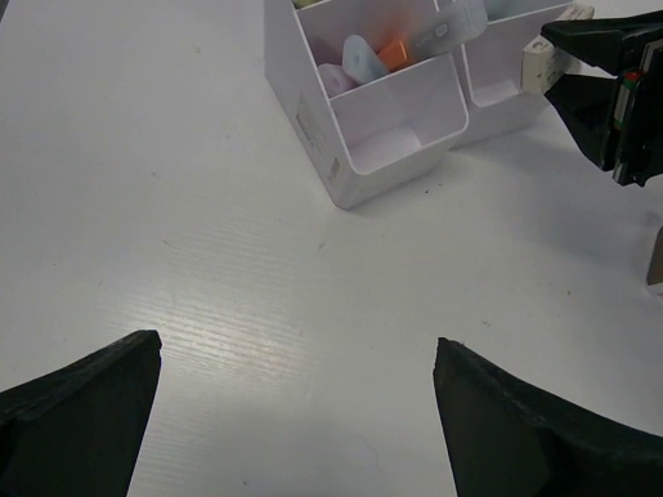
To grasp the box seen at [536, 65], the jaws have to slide right.
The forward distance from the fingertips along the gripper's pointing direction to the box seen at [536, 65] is 22.9 cm.
